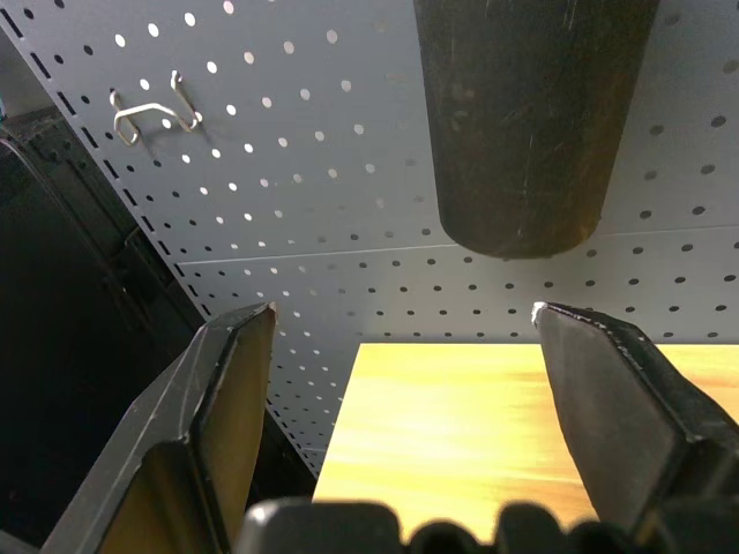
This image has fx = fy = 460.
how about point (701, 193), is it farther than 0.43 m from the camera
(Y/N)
N.
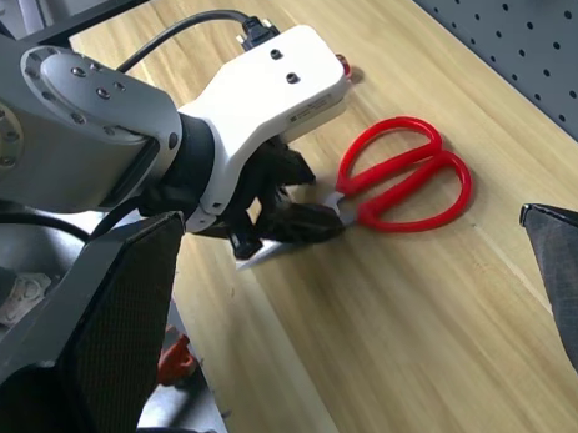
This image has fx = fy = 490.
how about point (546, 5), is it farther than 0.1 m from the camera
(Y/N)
Y.
